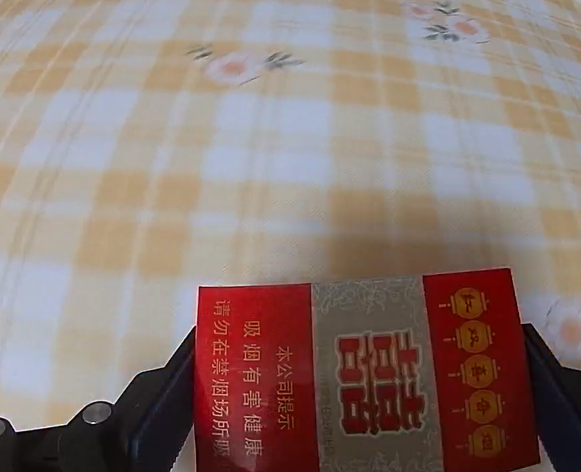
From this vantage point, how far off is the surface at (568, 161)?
Close to 7.7 in.
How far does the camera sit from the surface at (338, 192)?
That's 7.0 in.
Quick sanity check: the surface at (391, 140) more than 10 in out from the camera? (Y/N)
N
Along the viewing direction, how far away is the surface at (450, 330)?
I'd estimate 3.8 in.
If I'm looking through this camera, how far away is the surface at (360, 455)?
Roughly 3.4 in from the viewpoint.
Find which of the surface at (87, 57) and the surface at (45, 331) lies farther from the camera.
The surface at (87, 57) is further.
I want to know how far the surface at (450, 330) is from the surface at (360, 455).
Around 1.5 in, point to point.
